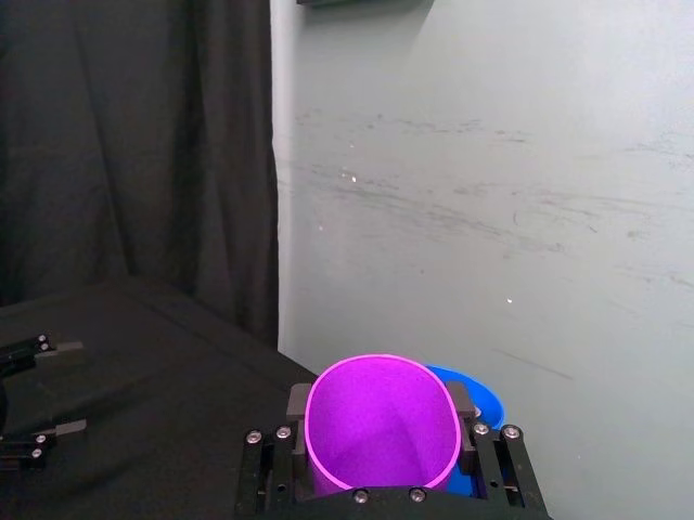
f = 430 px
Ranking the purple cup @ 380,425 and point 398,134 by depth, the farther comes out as point 398,134.
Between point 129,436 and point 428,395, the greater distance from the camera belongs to point 129,436.
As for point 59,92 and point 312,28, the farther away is point 312,28.
